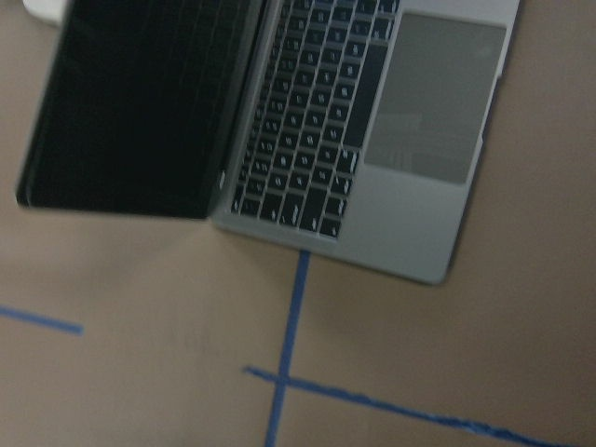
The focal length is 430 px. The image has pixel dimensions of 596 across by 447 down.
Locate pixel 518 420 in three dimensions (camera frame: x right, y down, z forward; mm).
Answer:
(177, 157, 346)

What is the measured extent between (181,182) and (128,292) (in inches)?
6.08

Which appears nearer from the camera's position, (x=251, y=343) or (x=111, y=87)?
(x=111, y=87)

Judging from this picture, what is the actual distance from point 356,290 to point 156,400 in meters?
0.219

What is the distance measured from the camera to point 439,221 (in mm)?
362

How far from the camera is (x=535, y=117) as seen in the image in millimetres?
353

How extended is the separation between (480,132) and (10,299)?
0.491 meters

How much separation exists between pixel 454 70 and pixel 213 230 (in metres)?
0.256

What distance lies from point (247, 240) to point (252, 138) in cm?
9.4

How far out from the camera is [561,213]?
34.6cm

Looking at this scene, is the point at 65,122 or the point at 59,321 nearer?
the point at 65,122

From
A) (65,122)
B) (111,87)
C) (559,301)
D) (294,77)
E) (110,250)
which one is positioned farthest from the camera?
(110,250)

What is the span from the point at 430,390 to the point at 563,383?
0.102 meters

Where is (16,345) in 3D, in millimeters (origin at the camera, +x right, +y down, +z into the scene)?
(-296, 127, 452)

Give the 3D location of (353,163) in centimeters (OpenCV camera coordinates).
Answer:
(4.8, -5.4, 37.6)

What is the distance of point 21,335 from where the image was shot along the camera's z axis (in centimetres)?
45.1

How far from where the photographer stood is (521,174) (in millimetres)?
353

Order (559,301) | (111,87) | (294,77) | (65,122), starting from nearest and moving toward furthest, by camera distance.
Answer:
1. (65,122)
2. (111,87)
3. (559,301)
4. (294,77)

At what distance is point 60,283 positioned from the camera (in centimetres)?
44.3

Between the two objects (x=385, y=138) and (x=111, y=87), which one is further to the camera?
(x=385, y=138)

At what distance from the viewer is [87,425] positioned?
429 millimetres

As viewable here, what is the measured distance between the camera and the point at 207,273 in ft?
1.334

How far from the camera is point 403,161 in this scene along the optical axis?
1.212 feet
